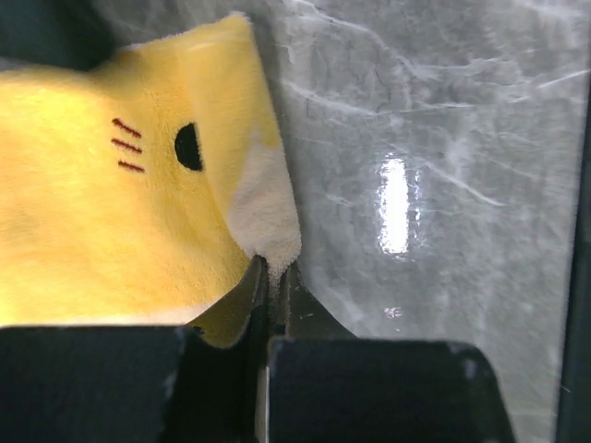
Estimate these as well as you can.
Estimate the camera's range to the surface at (25, 133). Answer in cm. Use a full sentence. Answer: The range from the camera to the surface at (25, 133) is 13.4 cm.
Estimate the camera's range to the surface at (277, 235). Answer in cm. Use a full sentence. Answer: The range from the camera to the surface at (277, 235) is 14.3 cm.
Estimate the camera's range to the surface at (424, 252). Answer in cm. Use a full sentence. Answer: The range from the camera to the surface at (424, 252) is 15.5 cm.
Estimate the camera's range to the surface at (41, 146). Answer in cm. Use a full sentence. Answer: The range from the camera to the surface at (41, 146) is 13.5 cm.
Estimate the camera's range to the surface at (180, 186). Answer in cm. Use a full sentence. Answer: The range from the camera to the surface at (180, 186) is 14.2 cm.
Estimate the camera's range to the surface at (482, 240). Answer in cm. Use a full sentence. Answer: The range from the camera to the surface at (482, 240) is 15.3 cm.
Give the depth of the surface at (510, 218) relative to the camera. Answer in cm. Use a full sentence. Answer: The depth of the surface at (510, 218) is 15.0 cm.
